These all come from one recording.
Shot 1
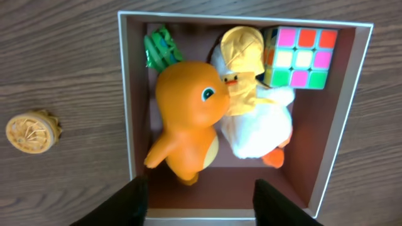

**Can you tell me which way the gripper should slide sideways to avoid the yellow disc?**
right

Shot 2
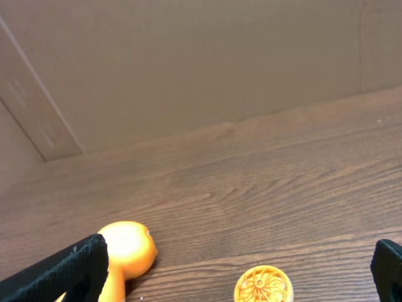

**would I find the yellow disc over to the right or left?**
right

